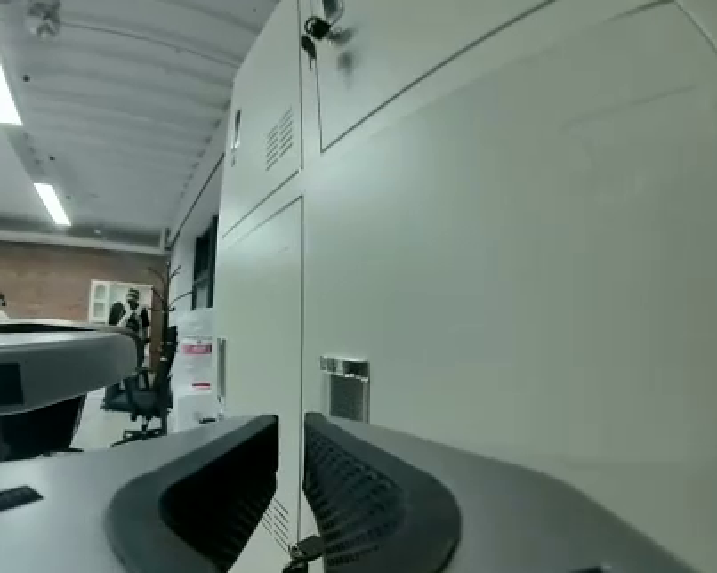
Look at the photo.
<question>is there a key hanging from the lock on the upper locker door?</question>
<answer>yes, a key is hanging from the lock near the top.</answer>
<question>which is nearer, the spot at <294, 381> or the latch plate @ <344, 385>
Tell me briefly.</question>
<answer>The latch plate @ <344, 385> is in front.</answer>
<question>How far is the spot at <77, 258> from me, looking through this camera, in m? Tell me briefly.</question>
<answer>Somewhere near 2.694 meters.</answer>
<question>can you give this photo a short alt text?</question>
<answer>a gripper's dark jaws sit in front of pale metal lockers in a room with a brick wall at the back.</answer>
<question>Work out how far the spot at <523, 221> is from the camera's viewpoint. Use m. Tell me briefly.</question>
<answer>0.115 meters.</answer>
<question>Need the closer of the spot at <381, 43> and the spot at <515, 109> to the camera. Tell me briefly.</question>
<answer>The spot at <515, 109> is in front.</answer>
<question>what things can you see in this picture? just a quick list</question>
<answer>lockers, gripper jaws, keys, office chair, ceiling lights, a person</answer>
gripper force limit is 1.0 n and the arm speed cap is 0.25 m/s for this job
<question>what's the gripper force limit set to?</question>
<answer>the gripper force limit is 1.0 n.</answer>
